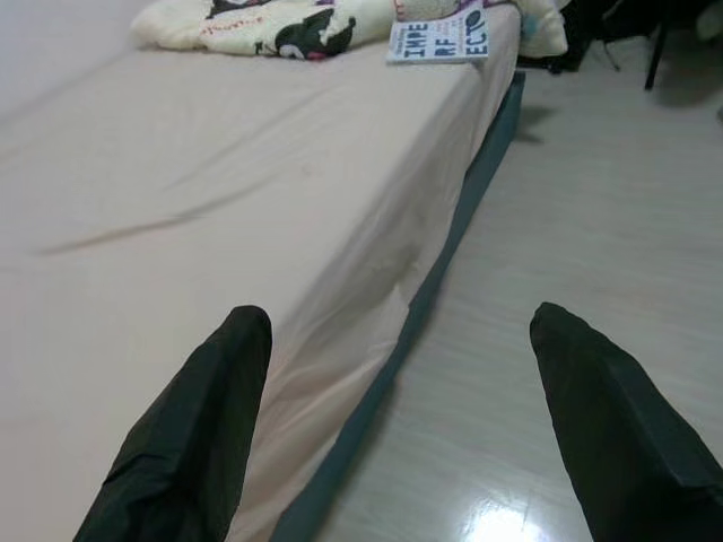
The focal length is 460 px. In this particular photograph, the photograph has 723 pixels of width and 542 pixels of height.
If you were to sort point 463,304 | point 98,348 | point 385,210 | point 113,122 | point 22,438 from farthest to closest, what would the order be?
point 463,304 > point 113,122 > point 385,210 > point 98,348 > point 22,438

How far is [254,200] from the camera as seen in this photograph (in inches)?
25.14

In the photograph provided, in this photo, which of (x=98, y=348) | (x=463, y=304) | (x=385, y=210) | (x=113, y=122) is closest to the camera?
(x=98, y=348)

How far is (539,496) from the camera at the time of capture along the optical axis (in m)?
0.723

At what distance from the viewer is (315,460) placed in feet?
1.815

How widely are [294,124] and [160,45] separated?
56.2 cm

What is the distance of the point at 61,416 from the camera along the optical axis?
16.60 inches

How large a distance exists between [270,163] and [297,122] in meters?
0.121

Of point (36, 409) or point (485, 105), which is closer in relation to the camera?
point (36, 409)

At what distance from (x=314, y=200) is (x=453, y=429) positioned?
0.483m

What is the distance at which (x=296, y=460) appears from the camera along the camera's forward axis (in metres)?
0.510

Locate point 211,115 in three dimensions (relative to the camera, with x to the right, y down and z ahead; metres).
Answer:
(-0.276, -0.279, 0.832)

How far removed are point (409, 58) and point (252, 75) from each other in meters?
0.313

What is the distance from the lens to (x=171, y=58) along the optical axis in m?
1.045

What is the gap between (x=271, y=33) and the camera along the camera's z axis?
95.9 cm

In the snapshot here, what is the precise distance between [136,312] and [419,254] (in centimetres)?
43.9

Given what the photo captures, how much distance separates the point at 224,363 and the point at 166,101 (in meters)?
0.954

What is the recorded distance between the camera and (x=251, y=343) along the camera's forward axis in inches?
3.56

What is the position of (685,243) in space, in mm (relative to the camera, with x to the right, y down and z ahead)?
(698, -60, 1011)

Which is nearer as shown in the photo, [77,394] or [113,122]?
[77,394]

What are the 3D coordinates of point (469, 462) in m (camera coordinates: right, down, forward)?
(0.175, 0.323, 0.782)

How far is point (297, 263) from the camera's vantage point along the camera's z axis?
21.41 inches

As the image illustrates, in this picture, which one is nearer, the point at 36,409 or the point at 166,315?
the point at 36,409
